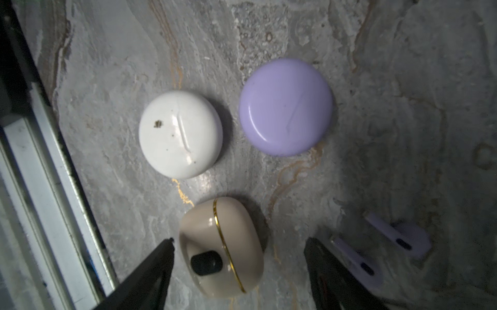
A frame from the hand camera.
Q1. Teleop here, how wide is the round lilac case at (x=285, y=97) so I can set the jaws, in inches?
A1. around 1.9 in

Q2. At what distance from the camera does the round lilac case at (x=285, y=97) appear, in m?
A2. around 0.088 m

